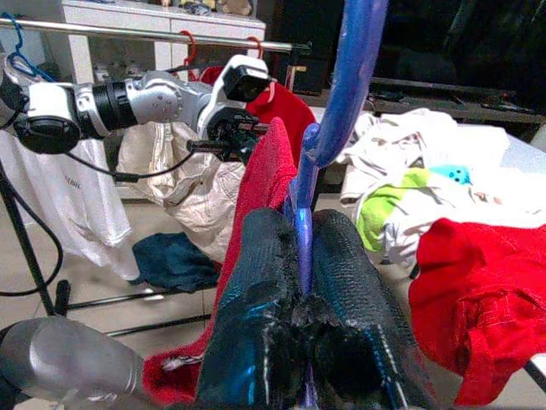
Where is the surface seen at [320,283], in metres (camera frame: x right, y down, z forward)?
(0.009, 0.016, 0.067)

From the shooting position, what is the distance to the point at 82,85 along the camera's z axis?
39.8 centimetres

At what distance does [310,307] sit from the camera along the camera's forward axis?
2.46 inches

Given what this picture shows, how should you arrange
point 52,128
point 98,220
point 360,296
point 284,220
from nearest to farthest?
point 360,296
point 284,220
point 52,128
point 98,220

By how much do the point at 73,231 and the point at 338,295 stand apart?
1028mm

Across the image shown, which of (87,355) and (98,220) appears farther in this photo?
(98,220)

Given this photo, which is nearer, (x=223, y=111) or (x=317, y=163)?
(x=317, y=163)

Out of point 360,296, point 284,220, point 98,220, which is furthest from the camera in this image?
point 98,220

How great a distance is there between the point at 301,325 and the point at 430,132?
0.807 m

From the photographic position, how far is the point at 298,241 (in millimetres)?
78

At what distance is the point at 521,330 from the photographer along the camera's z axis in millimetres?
406

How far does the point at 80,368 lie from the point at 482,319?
1.622 feet

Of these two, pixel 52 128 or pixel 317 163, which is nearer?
pixel 317 163

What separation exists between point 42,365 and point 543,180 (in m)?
0.895

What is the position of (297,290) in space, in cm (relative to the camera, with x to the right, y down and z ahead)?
(0.5, 1.7, 6.5)

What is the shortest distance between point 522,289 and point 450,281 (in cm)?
8.4

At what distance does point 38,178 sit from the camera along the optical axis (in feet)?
2.769

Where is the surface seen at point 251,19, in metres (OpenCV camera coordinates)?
(-0.088, -0.733, 1.383)

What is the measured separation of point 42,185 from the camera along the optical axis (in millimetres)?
854

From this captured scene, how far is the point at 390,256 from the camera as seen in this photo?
2.010 ft

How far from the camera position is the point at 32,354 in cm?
39.2

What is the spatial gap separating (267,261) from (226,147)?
0.337 meters

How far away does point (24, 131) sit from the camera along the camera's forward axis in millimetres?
362
